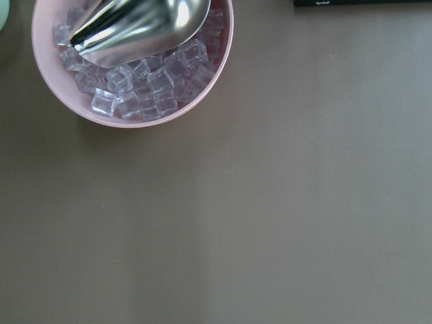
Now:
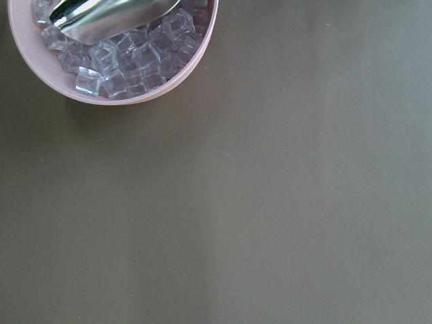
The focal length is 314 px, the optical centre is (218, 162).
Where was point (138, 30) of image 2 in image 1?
[154, 57]
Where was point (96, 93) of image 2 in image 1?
[110, 114]
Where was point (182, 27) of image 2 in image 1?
[196, 56]
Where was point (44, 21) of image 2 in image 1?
[64, 44]
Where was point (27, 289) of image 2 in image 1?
[31, 300]
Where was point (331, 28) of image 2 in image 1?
[334, 59]
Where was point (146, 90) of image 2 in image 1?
[158, 112]
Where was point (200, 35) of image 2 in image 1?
[212, 63]
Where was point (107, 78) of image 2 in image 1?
[122, 100]
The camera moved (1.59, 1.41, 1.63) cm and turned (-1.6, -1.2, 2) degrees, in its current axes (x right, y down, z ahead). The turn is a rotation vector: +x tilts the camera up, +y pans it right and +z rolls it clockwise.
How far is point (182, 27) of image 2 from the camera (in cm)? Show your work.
In image 1: (196, 56)
Lens distortion: small
Without the rotation = (196, 56) rotated by (1.6, 1.2, -2) degrees = (199, 47)
Disparity in y = 47 - 27 = 20 px
Pixels from centre = 47 - 162 = -115 px
Depth = (focal length · move down - pixels from centre · move ahead) / disparity = (314 · 1.41 - (-115) · 1.63) / 20 = (442.74 - (-187.45)) / 20 = 630.19 / 20 = 31.5 cm
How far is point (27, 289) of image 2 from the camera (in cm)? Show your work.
In image 1: (31, 300)
Lens distortion: small
Without the rotation = (31, 300) rotated by (1.6, 1.2, -2) degrees = (47, 294)
Disparity in x = 47 - 27 = 20 px
Pixels from centre = 47 - 218 = -171 px
Depth = (focal length · move right - pixels from centre · move ahead) / disparity = (314 · 1.59 - (-171) · 1.63) / 20 = (499.26 - (-278.73)) / 20 = 777.99 / 20 = 38.9 cm
